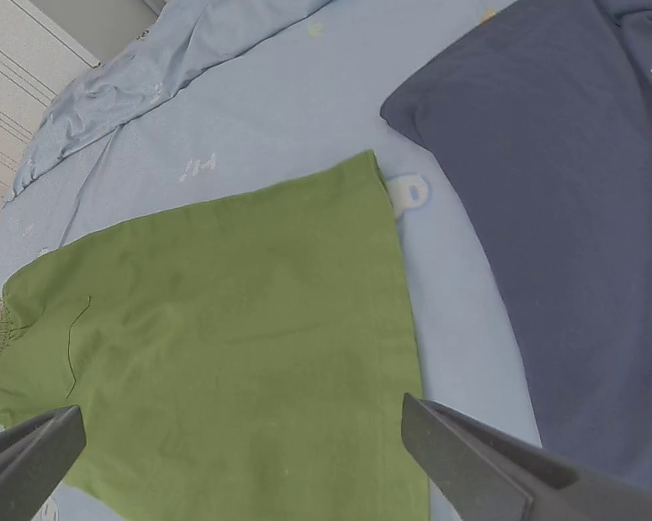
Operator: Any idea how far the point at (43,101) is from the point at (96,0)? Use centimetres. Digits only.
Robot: 51.8
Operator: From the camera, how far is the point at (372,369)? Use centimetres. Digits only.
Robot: 18.4
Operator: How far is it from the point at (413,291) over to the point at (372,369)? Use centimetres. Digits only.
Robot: 5.0
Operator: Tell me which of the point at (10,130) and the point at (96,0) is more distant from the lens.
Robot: point at (10,130)
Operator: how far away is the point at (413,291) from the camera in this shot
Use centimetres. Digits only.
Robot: 20.2
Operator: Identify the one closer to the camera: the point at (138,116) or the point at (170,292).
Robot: point at (170,292)
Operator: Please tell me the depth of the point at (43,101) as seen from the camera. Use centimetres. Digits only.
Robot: 109.2
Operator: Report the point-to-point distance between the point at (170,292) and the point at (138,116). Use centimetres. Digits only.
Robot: 46.0
